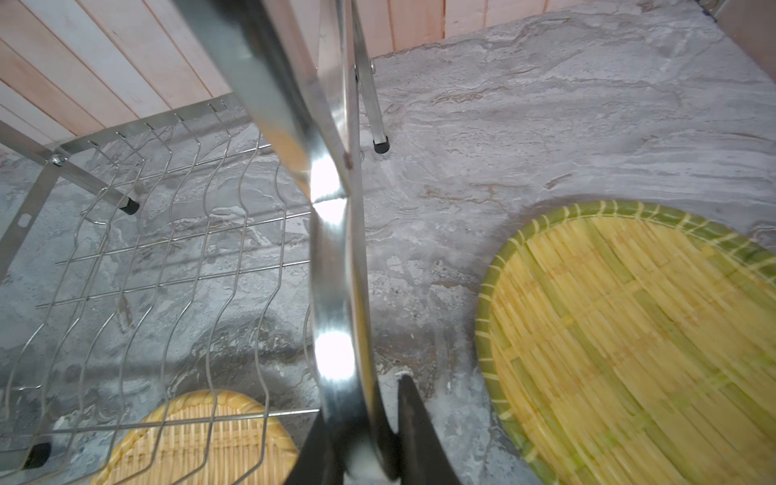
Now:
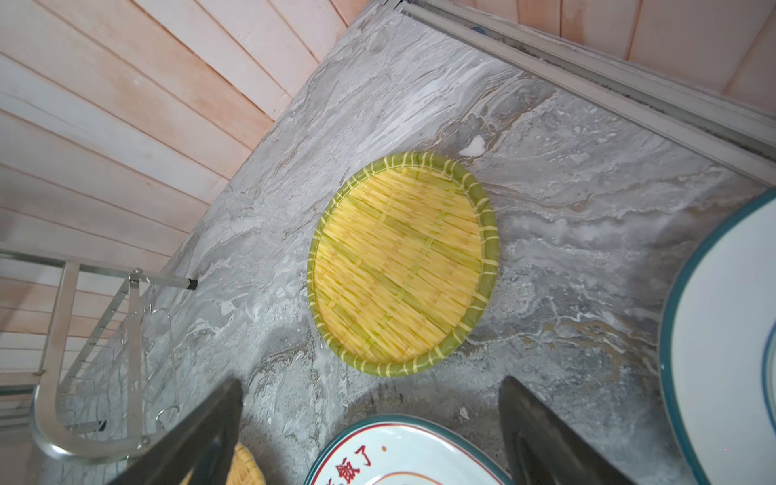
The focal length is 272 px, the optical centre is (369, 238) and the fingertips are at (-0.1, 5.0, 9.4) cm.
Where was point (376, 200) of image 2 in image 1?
[631, 255]
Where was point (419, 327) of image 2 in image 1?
out of view
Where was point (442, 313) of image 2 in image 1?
out of view
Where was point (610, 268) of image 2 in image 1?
out of view
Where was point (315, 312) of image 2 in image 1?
[487, 351]
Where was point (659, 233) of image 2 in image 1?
out of view
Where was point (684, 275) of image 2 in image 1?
out of view
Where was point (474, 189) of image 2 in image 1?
out of view
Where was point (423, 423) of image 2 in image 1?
out of view
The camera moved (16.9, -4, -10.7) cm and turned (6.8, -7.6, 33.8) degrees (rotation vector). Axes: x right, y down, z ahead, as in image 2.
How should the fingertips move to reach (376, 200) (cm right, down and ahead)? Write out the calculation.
Same point in image 1: (631, 255)
Lens distortion: small
Without the rotation = (631, 255) rotated by (-6.8, 7.6, -33.8) degrees = (671, 111)
Shift in x = 671 - 376 = 295 px
Pixels from centre = 671 - 369 = 302 px
Depth = (focal length * move right - pixels from centre * move ahead) / shift = (272 * 16.9 - 302 * (-10.7)) / 295 = (4596.8 - (-3231.4)) / 295 = 7828.2 / 295 = 26.5 cm
Right of the camera: about 0.6 cm
Down from the camera: about -3.5 cm
From the fingertips = (right, down, depth) - fingertips = (0.6, -3.5, 26.5) - (-0.1, 5.0, 9.4) = (0.7, -8.5, 17.1) cm
Between the fingers? no
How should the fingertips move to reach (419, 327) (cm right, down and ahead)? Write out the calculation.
Same point in image 1: out of view, so can't triangulate
Depth by eye: about 20.0 cm
Right of the camera: about 3.7 cm
Down from the camera: about 6.2 cm
From the fingertips = (right, down, depth) - fingertips = (3.7, 6.2, 20.0) - (-0.1, 5.0, 9.4) = (3.8, 1.2, 10.6) cm
Between the fingers? no
